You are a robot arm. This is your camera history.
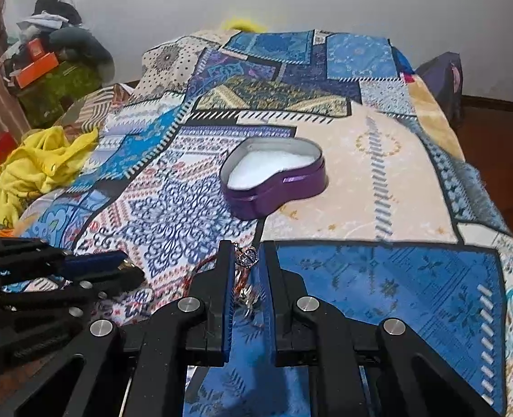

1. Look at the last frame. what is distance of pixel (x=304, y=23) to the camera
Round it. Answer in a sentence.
It's 122 cm away.
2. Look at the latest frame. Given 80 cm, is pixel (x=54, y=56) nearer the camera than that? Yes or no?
No
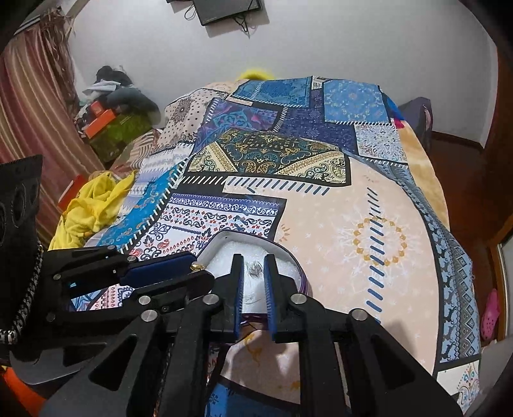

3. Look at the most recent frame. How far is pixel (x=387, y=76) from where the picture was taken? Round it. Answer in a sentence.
Pixel (x=387, y=76) sits about 81 cm away.
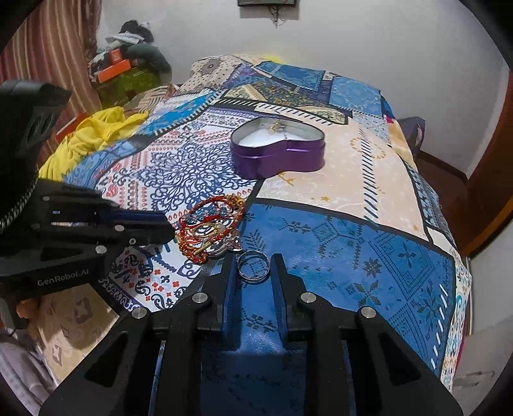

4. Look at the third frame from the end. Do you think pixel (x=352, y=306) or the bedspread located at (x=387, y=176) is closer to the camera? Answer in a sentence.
Pixel (x=352, y=306) is the nearer one.
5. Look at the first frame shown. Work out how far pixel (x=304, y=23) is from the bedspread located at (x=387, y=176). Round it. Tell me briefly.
About 134 cm, straight-line.
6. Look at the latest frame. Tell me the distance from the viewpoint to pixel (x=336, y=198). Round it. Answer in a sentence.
I'd estimate 16 cm.
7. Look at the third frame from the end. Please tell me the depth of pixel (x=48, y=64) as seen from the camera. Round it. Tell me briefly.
Roughly 109 cm.
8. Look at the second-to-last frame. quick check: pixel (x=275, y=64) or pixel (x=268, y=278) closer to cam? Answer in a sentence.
That would be pixel (x=268, y=278).
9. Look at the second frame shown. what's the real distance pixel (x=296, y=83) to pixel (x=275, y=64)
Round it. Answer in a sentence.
My estimate is 63 cm.
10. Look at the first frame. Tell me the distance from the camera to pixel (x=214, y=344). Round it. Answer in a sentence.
It's roughly 7 cm from the lens.
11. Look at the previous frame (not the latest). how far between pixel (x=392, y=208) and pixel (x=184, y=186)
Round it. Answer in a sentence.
I'd say 28 cm.
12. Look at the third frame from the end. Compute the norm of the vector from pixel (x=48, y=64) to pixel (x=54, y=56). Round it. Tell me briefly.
Straight line: 6 cm.
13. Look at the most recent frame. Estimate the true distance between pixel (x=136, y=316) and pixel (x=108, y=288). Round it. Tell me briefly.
Somewhere around 8 cm.
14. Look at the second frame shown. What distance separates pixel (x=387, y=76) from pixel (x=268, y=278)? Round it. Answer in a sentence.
I get 146 cm.
